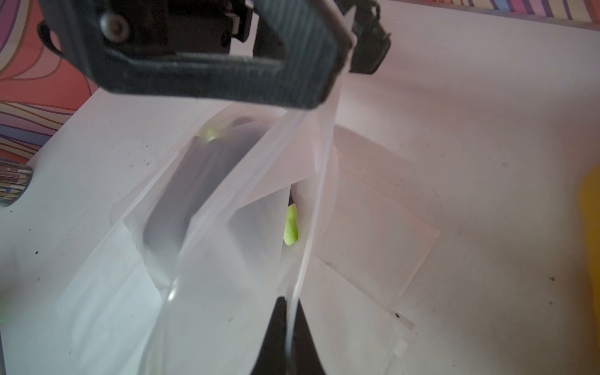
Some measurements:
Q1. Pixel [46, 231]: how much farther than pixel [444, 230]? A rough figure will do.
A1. 155 millimeters

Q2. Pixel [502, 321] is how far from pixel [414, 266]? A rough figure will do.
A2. 63 millimeters

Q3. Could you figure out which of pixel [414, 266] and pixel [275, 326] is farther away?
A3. pixel [414, 266]

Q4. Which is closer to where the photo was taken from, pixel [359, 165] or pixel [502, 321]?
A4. pixel [502, 321]

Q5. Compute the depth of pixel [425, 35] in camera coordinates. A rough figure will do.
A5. 277 millimeters

